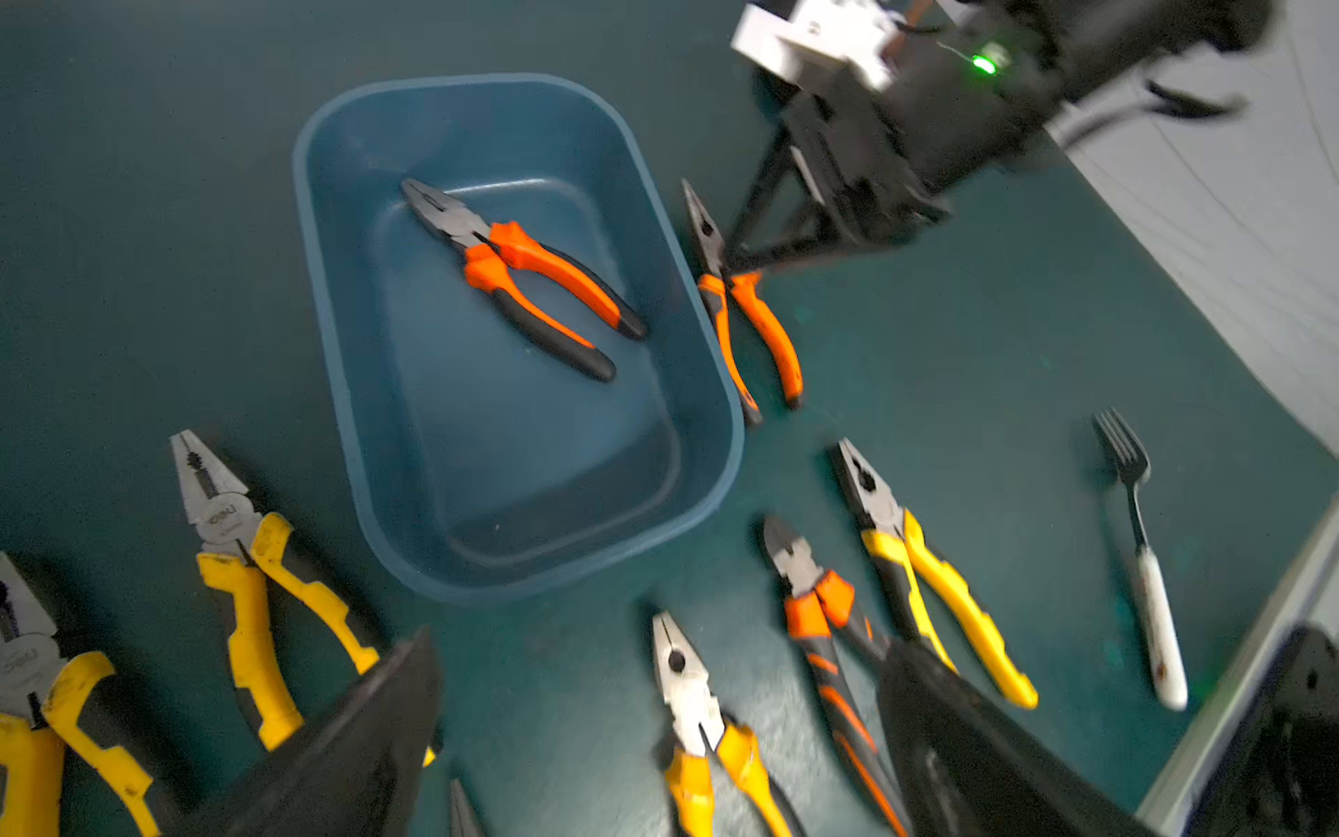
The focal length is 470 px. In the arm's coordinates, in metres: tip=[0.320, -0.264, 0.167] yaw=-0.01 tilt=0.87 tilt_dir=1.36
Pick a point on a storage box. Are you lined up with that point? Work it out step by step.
Storage box: pixel (521, 472)
Spot straight below the gripper: (590, 631)
Error right in the picture ~ -0.041 m
Error up in the picture ~ 0.073 m
Picture right, in the arm's axes = (cos(yaw), sin(yaw)) = (cos(-0.01), sin(-0.01)) = (1.000, -0.010)
Picture up, in the arm's axes = (-sin(yaw), cos(yaw)) = (0.010, 1.000)
Move = error right * picture right + error up * picture up = -0.041 * (1.000, -0.010) + 0.073 * (0.010, 1.000) = (-0.040, 0.073) m
New position = tip + move = (0.320, -0.264) + (-0.040, 0.073) = (0.280, -0.191) m
Distance to move = sqrt((-0.040)**2 + 0.073**2) = 0.083 m
Lined up (within 0.02 m)? 0.083 >= 0.02, so no
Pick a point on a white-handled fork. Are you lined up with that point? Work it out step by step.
White-handled fork: pixel (1159, 629)
Spot straight below the gripper: (590, 631)
Error right in the picture ~ 0.361 m
Error up in the picture ~ -0.003 m
Picture right, in the arm's axes = (cos(yaw), sin(yaw)) = (cos(-0.01), sin(-0.01)) = (1.000, -0.010)
Picture up, in the arm's axes = (-sin(yaw), cos(yaw)) = (0.010, 1.000)
Move = error right * picture right + error up * picture up = 0.361 * (1.000, -0.010) + (-0.003) * (0.010, 1.000) = (0.361, -0.007) m
New position = tip + move = (0.320, -0.264) + (0.361, -0.007) = (0.681, -0.271) m
Distance to move = sqrt(0.361**2 + (-0.007)**2) = 0.361 m
Lined up (within 0.02 m)? 0.361 >= 0.02, so no
